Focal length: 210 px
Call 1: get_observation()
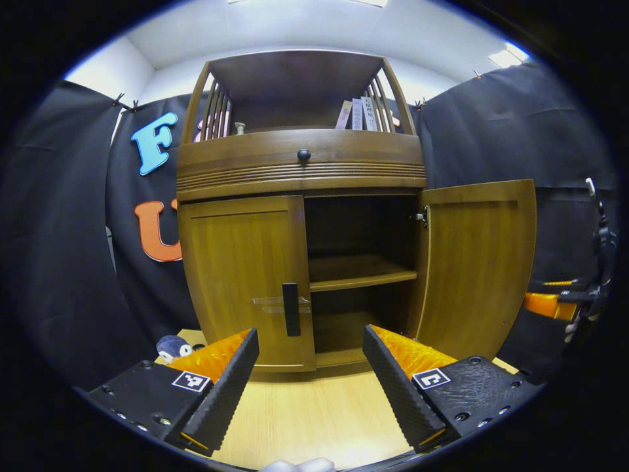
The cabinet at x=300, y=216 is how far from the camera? roughly 0.394 m
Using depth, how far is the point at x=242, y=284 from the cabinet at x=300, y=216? roughly 0.195 m
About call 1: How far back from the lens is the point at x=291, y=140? roughly 0.372 m
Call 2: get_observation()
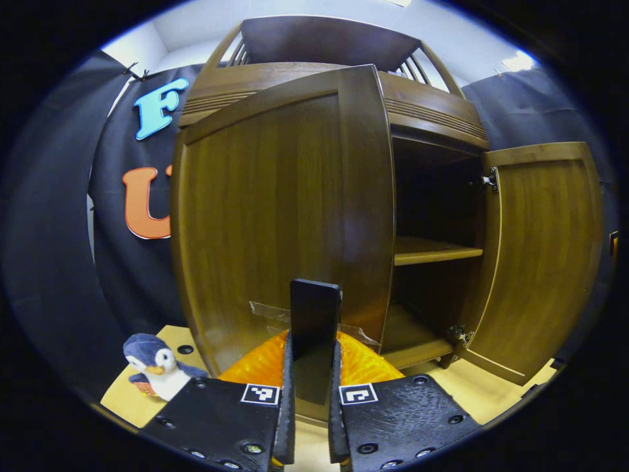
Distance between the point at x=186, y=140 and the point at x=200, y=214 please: roughly 0.122 m
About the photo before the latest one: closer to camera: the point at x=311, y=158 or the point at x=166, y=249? the point at x=311, y=158
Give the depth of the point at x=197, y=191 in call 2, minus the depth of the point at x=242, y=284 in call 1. -0.184 m
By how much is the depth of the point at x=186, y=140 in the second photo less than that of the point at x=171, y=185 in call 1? 0.498 m
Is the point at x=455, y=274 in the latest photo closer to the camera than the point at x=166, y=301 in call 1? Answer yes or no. yes
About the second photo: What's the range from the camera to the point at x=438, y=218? roughly 0.453 m
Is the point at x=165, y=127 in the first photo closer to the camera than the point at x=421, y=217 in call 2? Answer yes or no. no
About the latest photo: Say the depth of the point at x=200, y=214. roughly 0.217 m
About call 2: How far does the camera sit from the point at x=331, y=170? roughly 0.148 m
